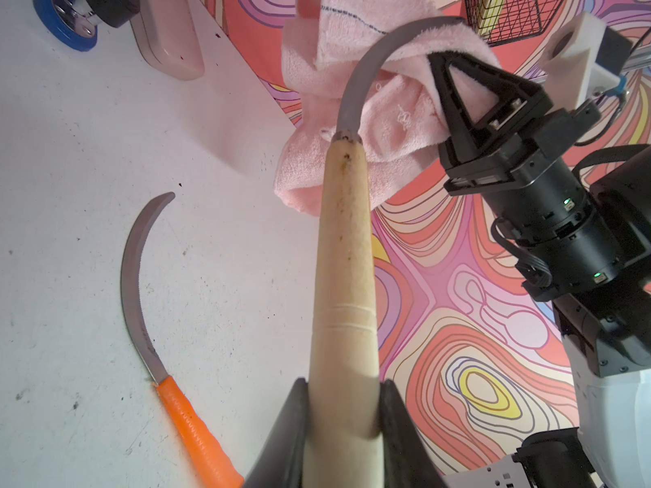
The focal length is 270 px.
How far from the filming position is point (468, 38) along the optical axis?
0.638 feet

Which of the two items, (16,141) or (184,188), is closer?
(16,141)

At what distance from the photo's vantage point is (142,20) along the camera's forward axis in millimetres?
276

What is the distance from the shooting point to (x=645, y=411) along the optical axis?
0.22 meters

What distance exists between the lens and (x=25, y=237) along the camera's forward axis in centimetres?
17.7

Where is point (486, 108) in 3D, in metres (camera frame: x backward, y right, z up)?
(-0.200, 0.123, 0.097)

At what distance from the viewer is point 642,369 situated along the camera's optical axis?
0.20 metres

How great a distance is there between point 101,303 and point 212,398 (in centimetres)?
14.9

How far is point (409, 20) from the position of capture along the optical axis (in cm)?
17.6

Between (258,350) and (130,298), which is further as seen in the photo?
(258,350)

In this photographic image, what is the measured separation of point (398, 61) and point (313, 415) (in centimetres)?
21.6

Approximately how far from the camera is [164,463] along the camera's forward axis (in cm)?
23.8

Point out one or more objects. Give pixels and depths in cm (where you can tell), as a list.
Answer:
- fuzzy pink rag (394, 126): 21.2 cm
- wooden-handled sickle (345, 261)

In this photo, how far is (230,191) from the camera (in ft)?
1.29

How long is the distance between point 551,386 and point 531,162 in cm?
71.2

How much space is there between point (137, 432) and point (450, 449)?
28.49 inches

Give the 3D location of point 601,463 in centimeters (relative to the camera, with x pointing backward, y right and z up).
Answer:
(-25.7, 27.2, -20.2)

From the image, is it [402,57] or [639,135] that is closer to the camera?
[402,57]
